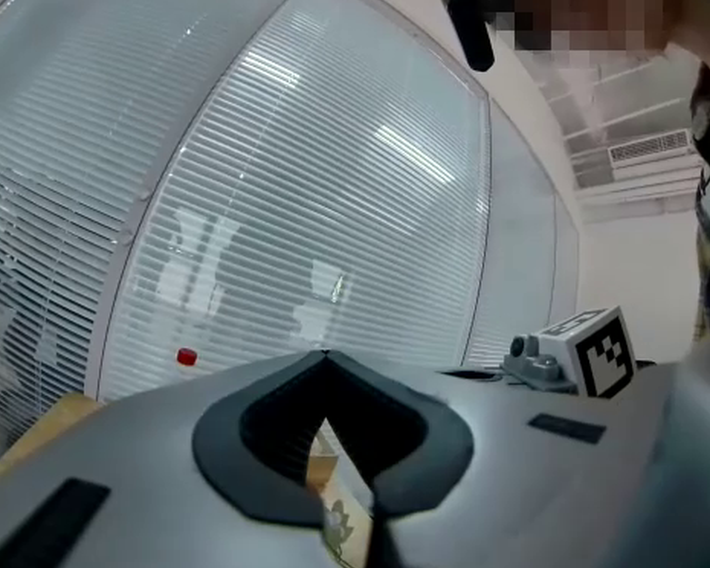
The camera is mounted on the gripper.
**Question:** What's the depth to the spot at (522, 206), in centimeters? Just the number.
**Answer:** 108.9

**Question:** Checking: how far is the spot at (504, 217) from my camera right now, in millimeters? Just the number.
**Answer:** 970

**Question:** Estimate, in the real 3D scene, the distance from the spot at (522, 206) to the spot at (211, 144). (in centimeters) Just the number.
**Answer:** 143.4

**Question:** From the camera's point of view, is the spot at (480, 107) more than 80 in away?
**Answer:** no

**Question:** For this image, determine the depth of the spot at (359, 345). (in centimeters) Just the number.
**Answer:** 62.4

